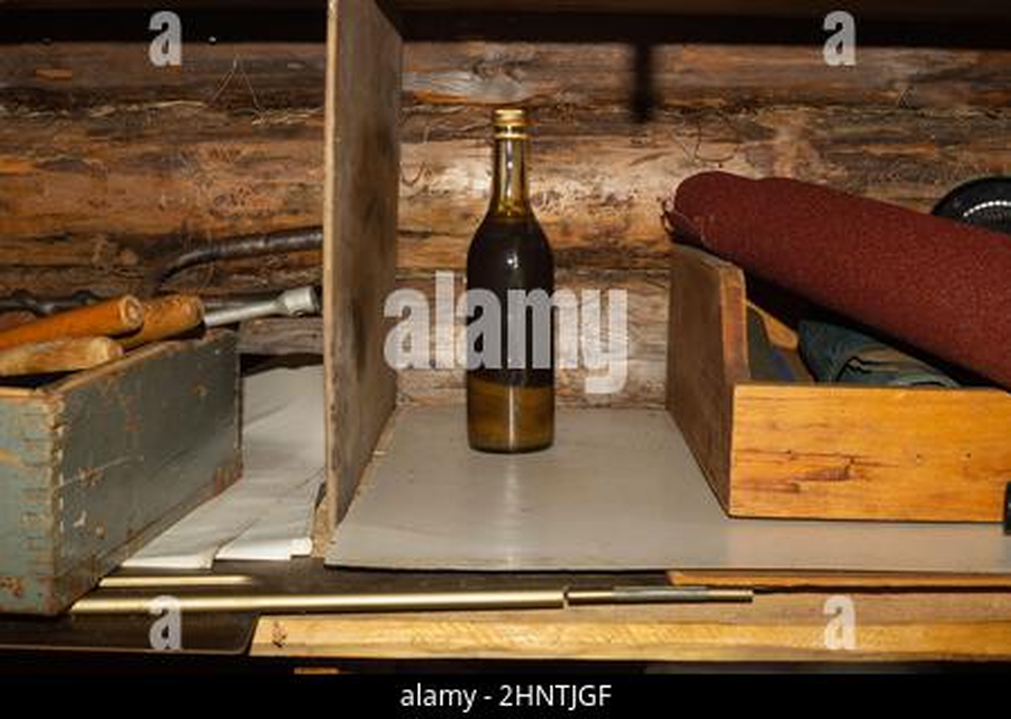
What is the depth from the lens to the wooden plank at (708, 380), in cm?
106.2
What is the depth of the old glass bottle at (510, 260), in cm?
118.8
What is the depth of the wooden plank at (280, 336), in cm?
140.4
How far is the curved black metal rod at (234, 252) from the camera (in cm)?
128.7
